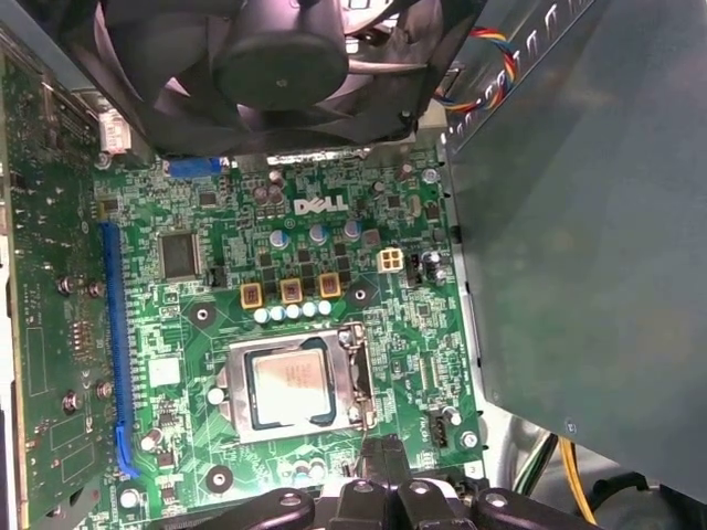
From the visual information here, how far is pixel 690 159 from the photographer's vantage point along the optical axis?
9.4 centimetres

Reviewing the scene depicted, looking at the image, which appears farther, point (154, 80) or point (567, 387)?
point (567, 387)

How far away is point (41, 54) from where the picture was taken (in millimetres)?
147

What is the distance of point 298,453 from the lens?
20.3cm

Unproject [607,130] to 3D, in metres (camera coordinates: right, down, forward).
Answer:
(0.069, -0.038, 0.117)

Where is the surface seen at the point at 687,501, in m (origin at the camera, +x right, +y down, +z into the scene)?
(0.174, 0.121, 0.226)

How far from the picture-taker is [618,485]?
0.227 metres

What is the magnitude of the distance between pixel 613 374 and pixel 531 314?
1.82 inches

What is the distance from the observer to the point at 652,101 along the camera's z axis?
0.334 ft

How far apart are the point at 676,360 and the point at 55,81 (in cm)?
21.9

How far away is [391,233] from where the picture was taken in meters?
0.220

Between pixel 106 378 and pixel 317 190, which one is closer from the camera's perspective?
pixel 106 378

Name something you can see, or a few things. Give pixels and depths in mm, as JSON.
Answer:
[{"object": "cpu", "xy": [289, 383], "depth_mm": 201}]

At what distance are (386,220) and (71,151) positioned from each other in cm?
14.0

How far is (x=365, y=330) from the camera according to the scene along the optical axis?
0.211 meters

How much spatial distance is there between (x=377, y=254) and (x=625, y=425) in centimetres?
12.4

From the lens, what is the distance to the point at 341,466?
0.205m

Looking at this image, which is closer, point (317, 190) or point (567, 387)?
point (567, 387)
